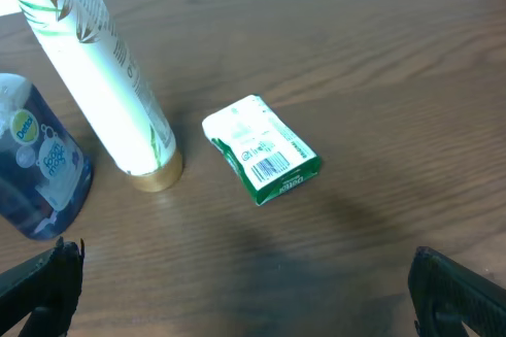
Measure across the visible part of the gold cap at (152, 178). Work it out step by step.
Actual size ≈ 4.0 cm
Opposite edges: (136, 188), (181, 162)
Apparent size = √((181 - 136)² + (188 - 162)²) = 52 px
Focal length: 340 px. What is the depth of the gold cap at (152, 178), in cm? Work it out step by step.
Depth = focal length · actual size / apparent size = 340 · 4.0 / 52 = 26.2 cm
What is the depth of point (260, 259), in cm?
22.1
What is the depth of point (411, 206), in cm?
23.0
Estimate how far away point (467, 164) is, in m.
0.246
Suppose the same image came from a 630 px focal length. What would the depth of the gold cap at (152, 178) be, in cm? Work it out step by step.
Depth = focal length · actual size / apparent size = 630 · 4.0 / 52 = 48.5 cm
